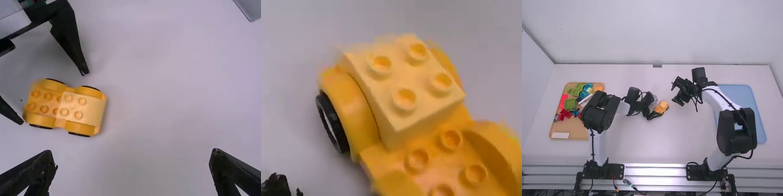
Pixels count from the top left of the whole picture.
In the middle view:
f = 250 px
| end effector approach distance the paler yellow block seen at (402,91) | 13 millimeters |
| lateral gap from the fingertips to the paler yellow block seen at (402,91) | 4 millimeters left |
| Fingers up or down in cam image for the paler yellow block seen at (402,91) | up |
